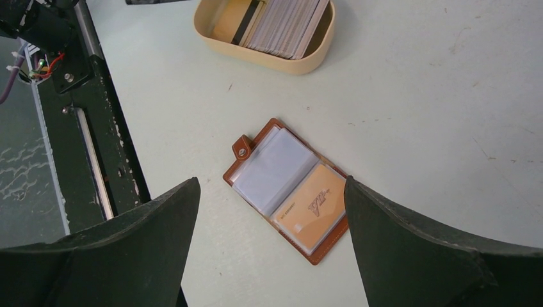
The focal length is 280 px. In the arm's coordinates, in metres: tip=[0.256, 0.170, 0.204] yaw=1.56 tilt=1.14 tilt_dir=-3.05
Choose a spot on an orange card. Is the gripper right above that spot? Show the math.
Orange card: at (308, 215)
Spot straight below the gripper: (305, 204)
Error right in the picture ≈ 0.003 m
Error up in the picture ≈ -0.013 m
Picture right, in the arm's axes = (cos(yaw), sin(yaw)) = (cos(1.56), sin(1.56)) = (0.011, 1.000)
Picture up, in the arm's axes = (-sin(yaw), cos(yaw)) = (-1.000, 0.011)
Move = error right · picture right + error up · picture up = 0.003 · (0.011, 1.000) + (-0.013) · (-1.000, 0.011) = (0.013, 0.003) m
Target = tip + move = (0.256, 0.170) + (0.013, 0.003) = (0.269, 0.173) m
Distance to move = √(0.013² + 0.003²) = 0.013 m
Lined up (within 0.02 m)? 0.013 < 0.02, so yes
